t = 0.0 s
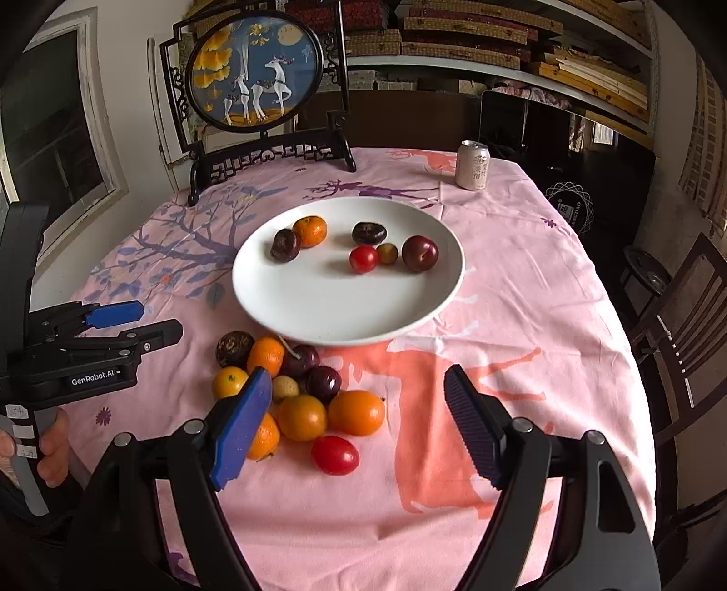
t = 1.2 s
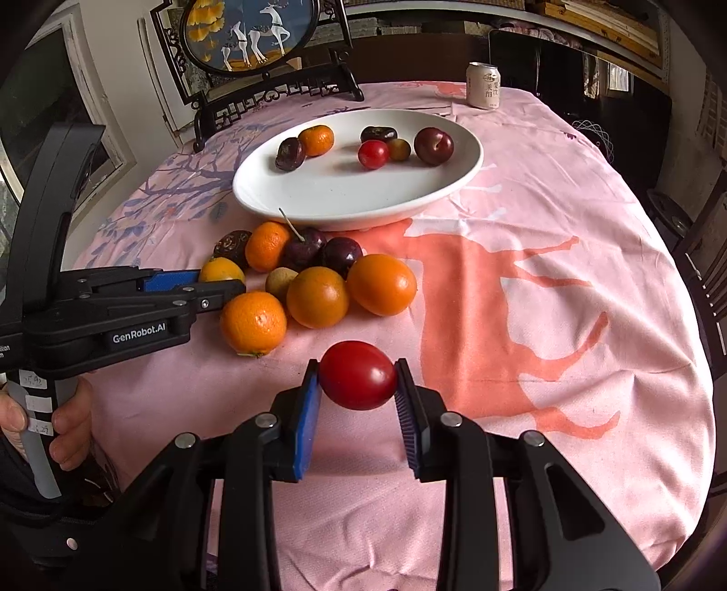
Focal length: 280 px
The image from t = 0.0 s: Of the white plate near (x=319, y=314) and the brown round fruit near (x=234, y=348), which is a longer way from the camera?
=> Farther: the white plate
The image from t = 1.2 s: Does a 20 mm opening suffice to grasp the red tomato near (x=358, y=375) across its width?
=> No.
